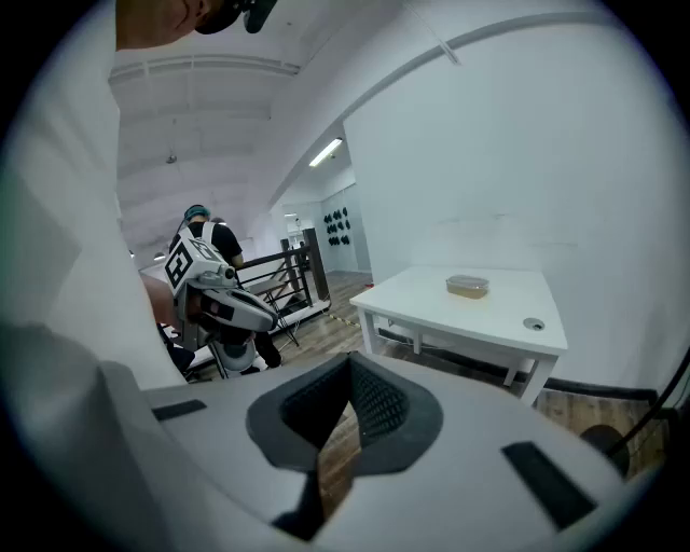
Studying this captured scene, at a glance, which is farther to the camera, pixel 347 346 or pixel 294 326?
pixel 294 326

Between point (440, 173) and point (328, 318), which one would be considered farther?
point (328, 318)

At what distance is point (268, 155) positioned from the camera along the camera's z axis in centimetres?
243.4

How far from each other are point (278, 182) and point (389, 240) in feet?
7.264

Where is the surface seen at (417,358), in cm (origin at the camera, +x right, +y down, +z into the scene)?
(57.9, 69.3, 117.0)

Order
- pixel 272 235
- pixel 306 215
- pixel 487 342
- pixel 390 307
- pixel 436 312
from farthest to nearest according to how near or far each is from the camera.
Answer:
1. pixel 306 215
2. pixel 272 235
3. pixel 390 307
4. pixel 436 312
5. pixel 487 342

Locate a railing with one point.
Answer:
(290,270)

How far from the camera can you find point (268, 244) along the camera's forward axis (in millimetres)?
4281

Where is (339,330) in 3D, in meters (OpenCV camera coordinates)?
(-0.082, 0.655, 1.794)

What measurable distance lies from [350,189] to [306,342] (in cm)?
346.7

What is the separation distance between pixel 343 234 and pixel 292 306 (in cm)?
258.7

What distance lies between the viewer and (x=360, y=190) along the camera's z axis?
1.261m

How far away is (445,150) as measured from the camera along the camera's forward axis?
2.266 ft

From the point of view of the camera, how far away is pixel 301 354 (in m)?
1.489

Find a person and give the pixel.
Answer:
[201, 224]

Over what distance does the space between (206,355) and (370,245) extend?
2158mm

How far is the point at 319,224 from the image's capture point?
4.679 metres

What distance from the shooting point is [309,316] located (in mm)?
2194

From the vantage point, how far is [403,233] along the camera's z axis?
108.7 centimetres
